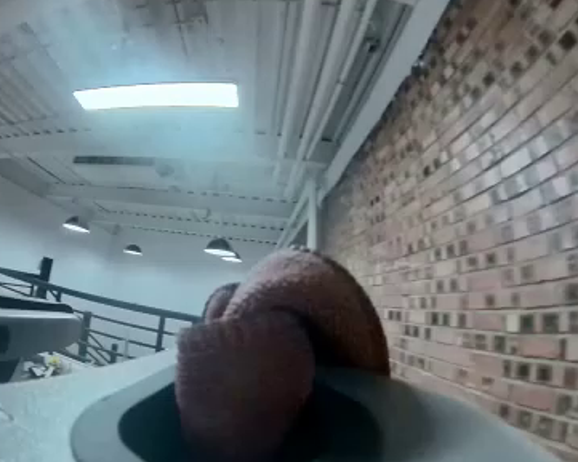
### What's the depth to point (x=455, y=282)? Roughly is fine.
The camera is 89 cm from point (x=455, y=282).

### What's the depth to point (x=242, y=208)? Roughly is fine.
The camera is 386 cm from point (x=242, y=208).

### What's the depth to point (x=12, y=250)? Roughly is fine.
The camera is 269 cm from point (x=12, y=250).

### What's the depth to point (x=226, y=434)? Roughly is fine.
The camera is 6 cm from point (x=226, y=434).

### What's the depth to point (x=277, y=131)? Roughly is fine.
The camera is 255 cm from point (x=277, y=131).

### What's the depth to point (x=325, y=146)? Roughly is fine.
The camera is 237 cm from point (x=325, y=146).

